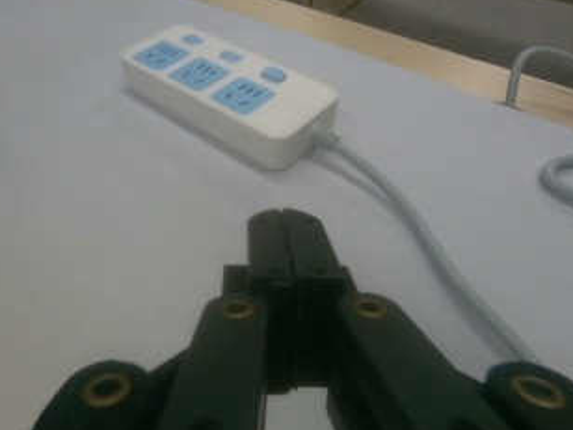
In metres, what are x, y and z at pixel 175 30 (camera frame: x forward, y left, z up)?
(0.334, 0.094, 0.156)

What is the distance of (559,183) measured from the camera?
10.64 inches

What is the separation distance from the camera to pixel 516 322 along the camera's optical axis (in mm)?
213

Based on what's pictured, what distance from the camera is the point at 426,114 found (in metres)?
0.32

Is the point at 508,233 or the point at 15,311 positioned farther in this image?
the point at 508,233

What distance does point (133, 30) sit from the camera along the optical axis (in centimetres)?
38.9

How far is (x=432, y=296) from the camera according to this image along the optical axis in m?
0.22

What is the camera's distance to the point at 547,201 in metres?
0.27

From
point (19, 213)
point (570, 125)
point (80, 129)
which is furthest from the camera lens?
point (570, 125)

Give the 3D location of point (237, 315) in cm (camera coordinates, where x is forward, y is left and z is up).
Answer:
(7.0, 0.9, -1.8)

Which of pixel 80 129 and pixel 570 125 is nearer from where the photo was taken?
pixel 80 129

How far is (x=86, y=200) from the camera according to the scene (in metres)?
0.24

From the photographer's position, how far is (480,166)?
28.6 centimetres

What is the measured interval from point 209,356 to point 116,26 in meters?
0.43

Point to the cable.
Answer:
[419,226]

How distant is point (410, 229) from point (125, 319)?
16.7 cm

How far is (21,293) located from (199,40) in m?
0.23

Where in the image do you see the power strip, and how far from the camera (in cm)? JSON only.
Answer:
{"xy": [227, 92], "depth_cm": 27.6}

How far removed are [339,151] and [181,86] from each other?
0.12 meters
